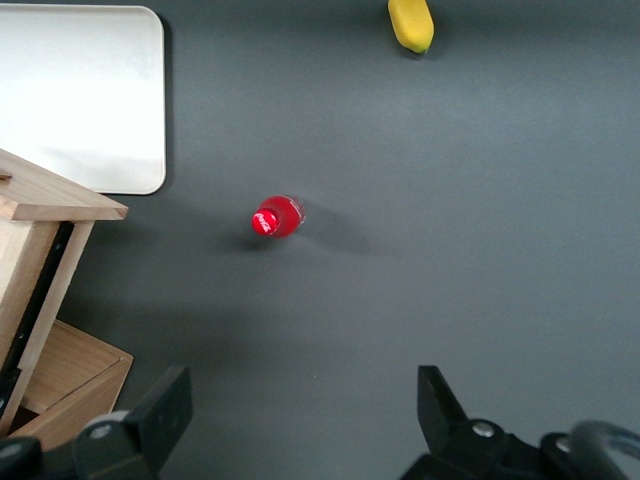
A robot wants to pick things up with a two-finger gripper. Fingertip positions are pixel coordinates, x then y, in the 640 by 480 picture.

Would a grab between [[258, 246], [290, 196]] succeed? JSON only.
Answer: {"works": true}

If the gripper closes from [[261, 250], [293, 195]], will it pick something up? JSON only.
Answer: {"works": true}

